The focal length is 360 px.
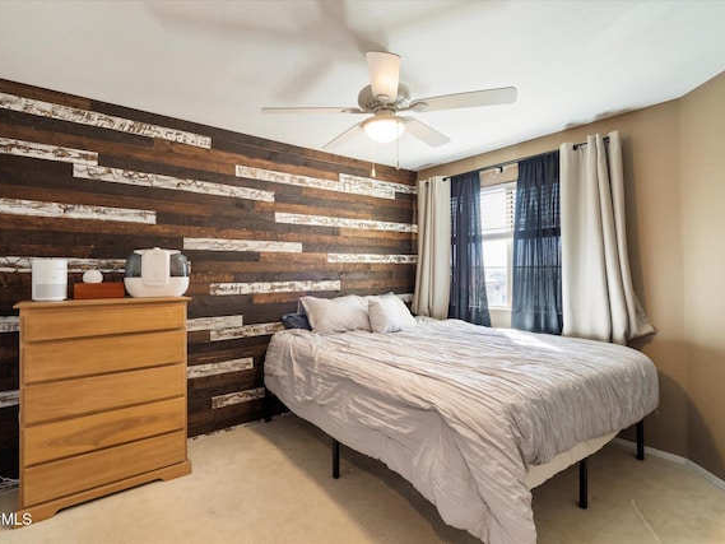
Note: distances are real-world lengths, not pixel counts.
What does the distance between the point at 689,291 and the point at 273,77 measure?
298 cm

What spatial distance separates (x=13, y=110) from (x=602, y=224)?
156 inches

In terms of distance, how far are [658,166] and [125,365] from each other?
368 cm

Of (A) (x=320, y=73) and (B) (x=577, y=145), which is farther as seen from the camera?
(B) (x=577, y=145)

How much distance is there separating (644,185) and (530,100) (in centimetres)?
103

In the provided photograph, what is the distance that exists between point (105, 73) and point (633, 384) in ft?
11.5

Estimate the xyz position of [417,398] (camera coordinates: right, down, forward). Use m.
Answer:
(0.24, 0.56, 1.61)

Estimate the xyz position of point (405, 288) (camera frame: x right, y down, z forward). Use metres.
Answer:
(0.49, 0.19, 4.18)

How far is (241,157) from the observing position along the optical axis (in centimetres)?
298

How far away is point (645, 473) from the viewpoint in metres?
2.34

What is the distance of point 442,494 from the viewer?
1.44m

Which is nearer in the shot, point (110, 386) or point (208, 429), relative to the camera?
point (110, 386)

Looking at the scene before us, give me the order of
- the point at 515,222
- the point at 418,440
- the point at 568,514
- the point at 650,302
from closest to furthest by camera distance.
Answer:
1. the point at 418,440
2. the point at 568,514
3. the point at 650,302
4. the point at 515,222

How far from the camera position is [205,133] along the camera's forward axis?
280 centimetres

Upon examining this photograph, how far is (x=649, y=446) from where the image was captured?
8.60 ft

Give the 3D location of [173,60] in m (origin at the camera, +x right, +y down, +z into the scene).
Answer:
(-1.05, -1.17, 1.96)

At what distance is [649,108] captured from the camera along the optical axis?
8.61 feet

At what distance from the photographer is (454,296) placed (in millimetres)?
3782

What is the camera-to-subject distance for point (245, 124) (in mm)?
2818

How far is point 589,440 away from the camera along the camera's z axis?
1796mm

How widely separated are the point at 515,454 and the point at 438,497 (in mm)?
368

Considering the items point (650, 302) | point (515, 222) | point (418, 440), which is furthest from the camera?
point (515, 222)
